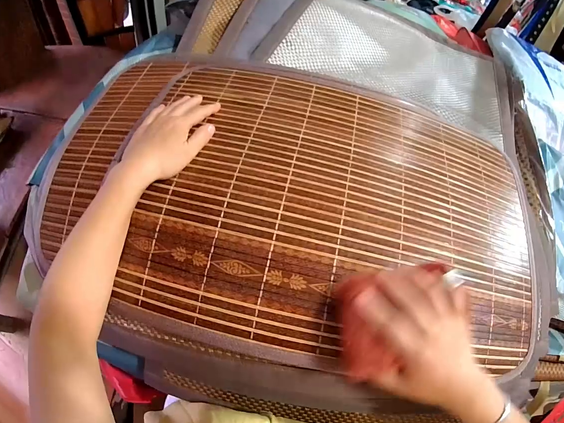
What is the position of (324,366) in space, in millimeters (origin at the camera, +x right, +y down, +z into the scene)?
(43, 157, 282)

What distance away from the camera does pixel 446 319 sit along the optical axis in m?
0.24

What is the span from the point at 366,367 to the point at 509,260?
264 millimetres

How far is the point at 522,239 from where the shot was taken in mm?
348

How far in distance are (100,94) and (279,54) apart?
31.0 cm

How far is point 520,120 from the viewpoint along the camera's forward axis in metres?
0.49

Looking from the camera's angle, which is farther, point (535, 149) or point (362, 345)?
point (535, 149)

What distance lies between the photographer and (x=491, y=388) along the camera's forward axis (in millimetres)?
215

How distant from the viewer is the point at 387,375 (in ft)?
0.79

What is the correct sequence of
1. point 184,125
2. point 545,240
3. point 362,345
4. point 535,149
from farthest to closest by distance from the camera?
point 535,149 → point 545,240 → point 184,125 → point 362,345

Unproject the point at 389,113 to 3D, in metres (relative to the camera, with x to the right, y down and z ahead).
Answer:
(0.161, -0.154, 0.433)

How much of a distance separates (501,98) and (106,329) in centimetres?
83.1

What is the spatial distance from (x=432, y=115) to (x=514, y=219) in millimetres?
221

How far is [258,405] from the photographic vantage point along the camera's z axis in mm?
321

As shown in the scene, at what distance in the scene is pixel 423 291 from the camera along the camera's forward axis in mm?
256

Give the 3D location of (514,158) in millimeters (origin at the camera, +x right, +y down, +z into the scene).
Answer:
(417, -110, 433)

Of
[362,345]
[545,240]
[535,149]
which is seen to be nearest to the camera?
[362,345]

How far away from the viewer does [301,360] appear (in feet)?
0.93

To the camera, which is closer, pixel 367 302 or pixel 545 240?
pixel 367 302

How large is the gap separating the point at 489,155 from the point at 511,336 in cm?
29.7

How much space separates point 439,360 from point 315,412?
0.574 feet

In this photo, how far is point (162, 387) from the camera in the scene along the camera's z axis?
0.34m
